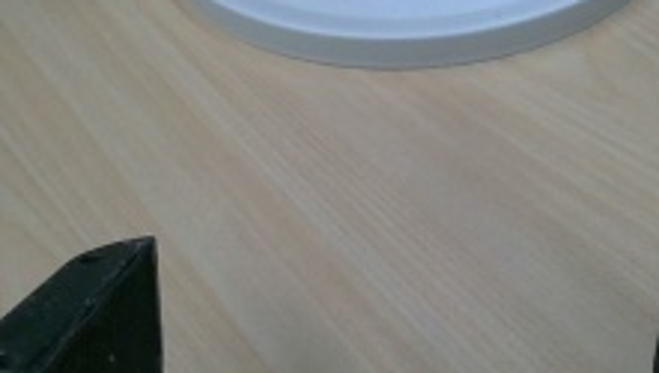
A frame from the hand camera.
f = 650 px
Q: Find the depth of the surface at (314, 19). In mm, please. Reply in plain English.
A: The camera sees the surface at (314, 19) at a depth of 213 mm.
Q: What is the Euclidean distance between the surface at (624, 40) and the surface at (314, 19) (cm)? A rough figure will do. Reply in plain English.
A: The actual distance between the surface at (624, 40) and the surface at (314, 19) is close to 10 cm.
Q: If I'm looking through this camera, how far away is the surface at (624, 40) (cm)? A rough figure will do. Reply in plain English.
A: The range from the camera to the surface at (624, 40) is 21 cm.
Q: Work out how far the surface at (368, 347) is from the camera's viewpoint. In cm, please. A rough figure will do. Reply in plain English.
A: The distance from the camera to the surface at (368, 347) is 15 cm.
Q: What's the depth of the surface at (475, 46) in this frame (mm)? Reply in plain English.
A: From where the picture was taken, the surface at (475, 46) is about 204 mm away.
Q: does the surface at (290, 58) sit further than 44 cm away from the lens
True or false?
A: false
